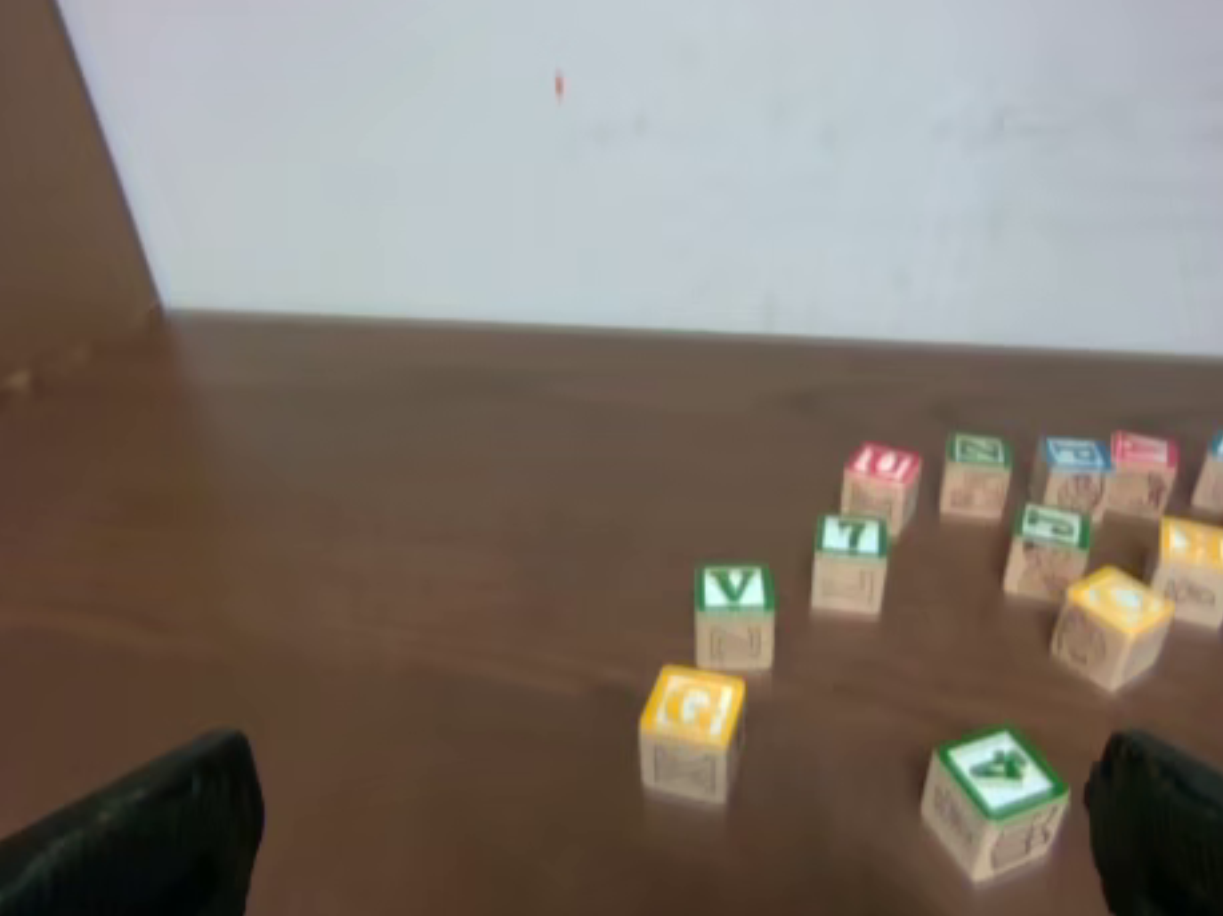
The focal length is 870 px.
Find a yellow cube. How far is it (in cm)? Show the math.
Position in the image: (1200, 556)
Opposite edges: (1187, 622), (1206, 525)
Apparent span = √((1206 − 1187)² + (622 − 525)²) = 99 px
Actual span ≈ 4.2 cm
Depth = focal length × actual span ÷ apparent span = 870 × 4.2 ÷ 99 = 36.9 cm
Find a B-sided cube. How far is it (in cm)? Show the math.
Position in the image: (997, 797)
Opposite edges: (942, 745), (1040, 858)
Apparent span = √((1040 − 942)² + (858 − 745)²) = 150 px
Actual span ≈ 4.5 cm
Depth = focal length × actual span ÷ apparent span = 870 × 4.5 ÷ 150 = 26.1 cm
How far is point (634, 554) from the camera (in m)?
0.414
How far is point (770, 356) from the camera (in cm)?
59.4
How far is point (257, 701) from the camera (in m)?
0.340
